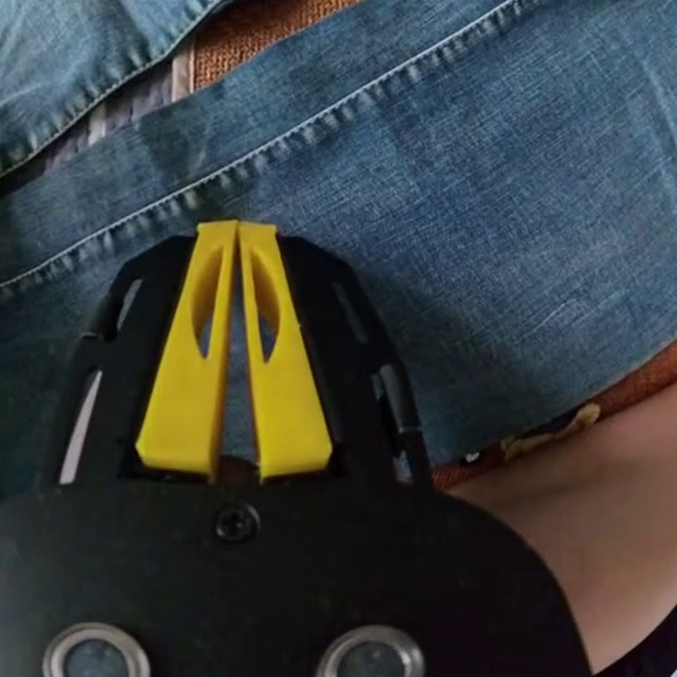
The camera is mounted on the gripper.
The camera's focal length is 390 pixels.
sensor-to-blue jeans near [430, 105] distance - 21.5 cm
pixel [447, 398] depth - 27.0 cm
can position in the image - Can not found
range pixel [0, 70] to pixel [584, 197] - 48.0 cm
